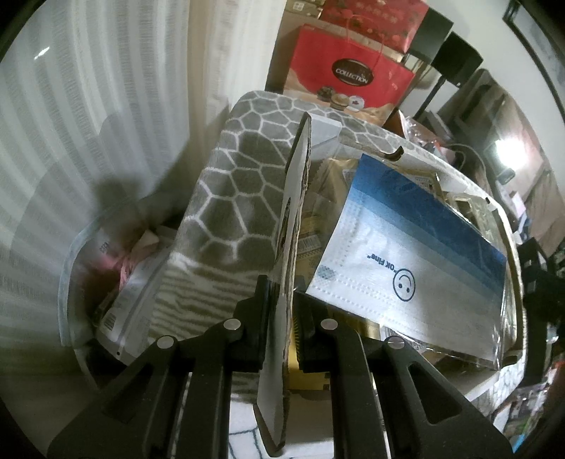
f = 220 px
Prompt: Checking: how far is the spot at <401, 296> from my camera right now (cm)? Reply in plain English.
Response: It's roughly 9.7 centimetres from the lens.

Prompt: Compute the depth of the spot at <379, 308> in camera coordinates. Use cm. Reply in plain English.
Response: The spot at <379, 308> sits about 9.2 centimetres away.

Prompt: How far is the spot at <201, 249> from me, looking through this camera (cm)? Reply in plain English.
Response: 14.6 centimetres or so.

